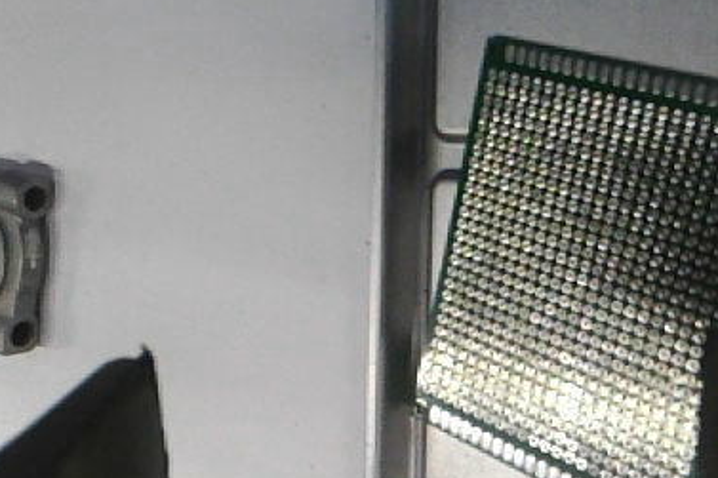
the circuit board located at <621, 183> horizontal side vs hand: Right.
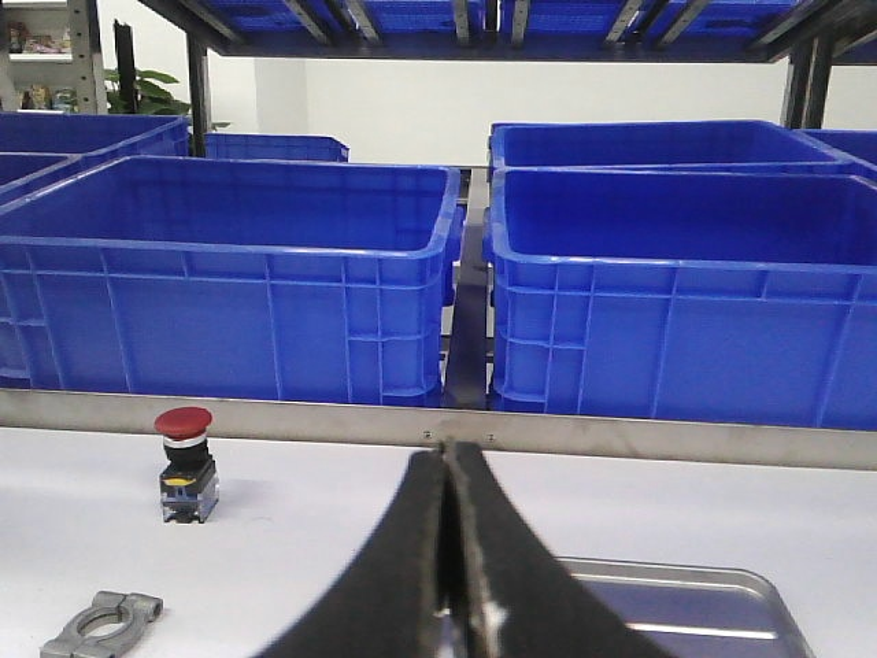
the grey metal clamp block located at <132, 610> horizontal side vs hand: Left.
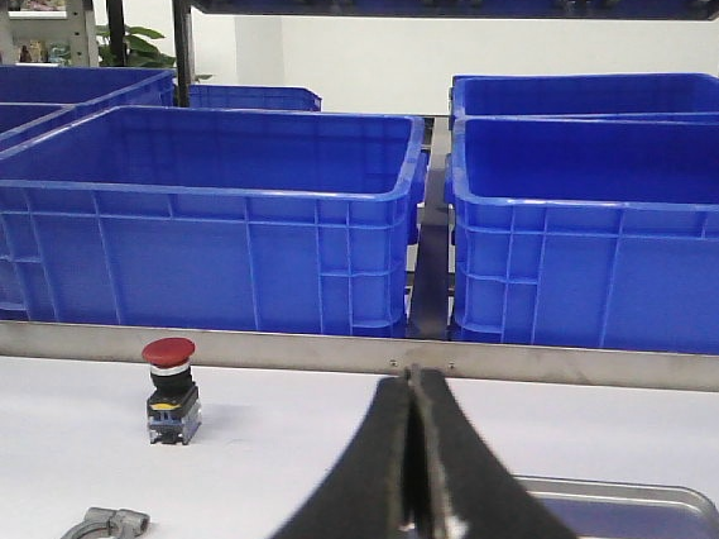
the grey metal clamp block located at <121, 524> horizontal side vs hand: Left.
